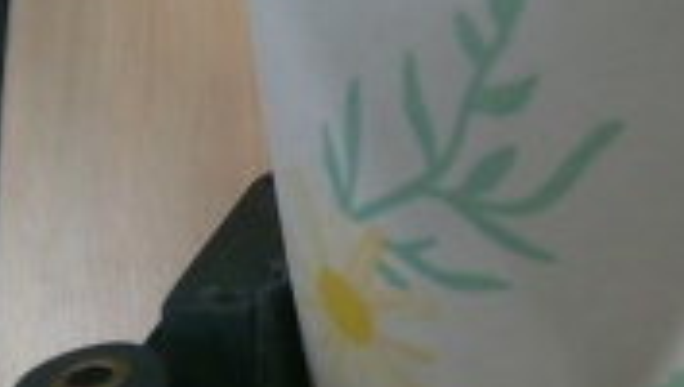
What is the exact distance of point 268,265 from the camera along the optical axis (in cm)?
8.3

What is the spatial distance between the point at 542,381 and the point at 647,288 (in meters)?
0.011

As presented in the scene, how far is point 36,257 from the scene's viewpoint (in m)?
0.212

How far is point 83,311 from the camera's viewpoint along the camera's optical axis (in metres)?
0.203

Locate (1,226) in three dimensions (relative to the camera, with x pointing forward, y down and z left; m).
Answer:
(0.217, 0.007, 0.079)

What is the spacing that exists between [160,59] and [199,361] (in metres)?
0.166

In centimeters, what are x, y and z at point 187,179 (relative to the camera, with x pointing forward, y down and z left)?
(21.5, -0.4, 3.6)

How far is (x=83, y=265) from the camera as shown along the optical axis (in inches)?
8.21

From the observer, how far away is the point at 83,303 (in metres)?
0.204

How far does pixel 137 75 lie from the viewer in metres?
0.231

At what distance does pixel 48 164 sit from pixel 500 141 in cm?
19.2

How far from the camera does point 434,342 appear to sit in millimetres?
61

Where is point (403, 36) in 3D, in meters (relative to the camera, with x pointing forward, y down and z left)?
(0.049, -0.009, -0.004)

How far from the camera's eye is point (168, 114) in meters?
0.224

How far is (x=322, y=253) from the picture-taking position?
65 millimetres

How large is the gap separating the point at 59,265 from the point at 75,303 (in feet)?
0.036

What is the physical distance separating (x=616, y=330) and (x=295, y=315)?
0.036 m
